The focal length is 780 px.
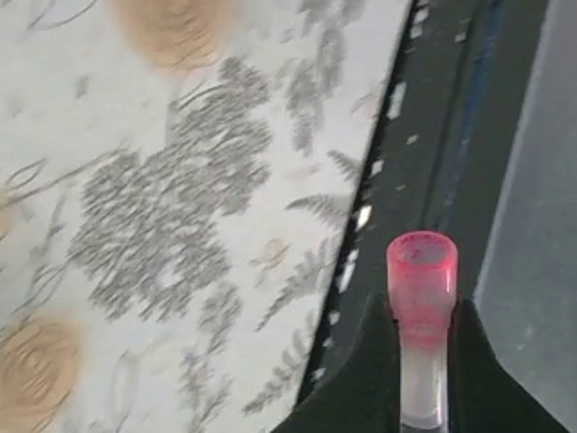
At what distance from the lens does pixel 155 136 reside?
0.739 ft

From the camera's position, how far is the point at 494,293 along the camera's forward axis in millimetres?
419

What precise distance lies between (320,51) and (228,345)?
104mm

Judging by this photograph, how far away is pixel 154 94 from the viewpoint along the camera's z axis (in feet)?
0.728

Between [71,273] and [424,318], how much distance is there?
0.114m

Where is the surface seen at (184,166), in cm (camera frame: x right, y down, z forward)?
(-2.8, -1.4, 23.5)

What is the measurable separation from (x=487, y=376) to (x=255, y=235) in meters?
0.169

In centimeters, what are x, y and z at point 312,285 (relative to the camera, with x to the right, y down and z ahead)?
(1.0, 2.6, 29.4)

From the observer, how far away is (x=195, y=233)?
243 mm

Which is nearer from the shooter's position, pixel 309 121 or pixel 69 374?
pixel 69 374

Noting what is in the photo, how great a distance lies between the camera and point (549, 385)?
52.7 cm

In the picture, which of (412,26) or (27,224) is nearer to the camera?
(27,224)

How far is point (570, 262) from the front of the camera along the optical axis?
0.518 m

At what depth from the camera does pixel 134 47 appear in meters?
0.214

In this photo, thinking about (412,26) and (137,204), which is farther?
(412,26)

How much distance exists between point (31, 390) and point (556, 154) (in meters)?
0.348

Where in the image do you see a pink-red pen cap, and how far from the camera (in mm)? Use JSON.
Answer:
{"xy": [422, 293], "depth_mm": 132}

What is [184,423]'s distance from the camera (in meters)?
0.254
